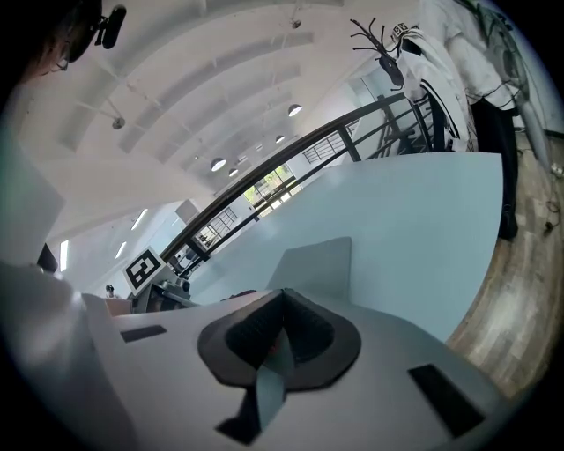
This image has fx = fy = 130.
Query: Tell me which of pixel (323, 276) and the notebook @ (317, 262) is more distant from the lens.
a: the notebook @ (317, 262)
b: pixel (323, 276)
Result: a
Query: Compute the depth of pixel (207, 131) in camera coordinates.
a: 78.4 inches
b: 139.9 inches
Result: b
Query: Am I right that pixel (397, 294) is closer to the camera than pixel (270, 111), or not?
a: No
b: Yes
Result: b
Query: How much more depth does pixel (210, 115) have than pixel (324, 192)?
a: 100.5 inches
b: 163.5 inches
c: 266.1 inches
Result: a
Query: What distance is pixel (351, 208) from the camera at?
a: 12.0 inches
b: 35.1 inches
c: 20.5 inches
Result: a
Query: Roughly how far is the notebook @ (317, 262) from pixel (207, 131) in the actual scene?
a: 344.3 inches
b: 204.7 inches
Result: b
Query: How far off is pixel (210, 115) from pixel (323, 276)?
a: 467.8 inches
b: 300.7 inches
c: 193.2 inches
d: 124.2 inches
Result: c
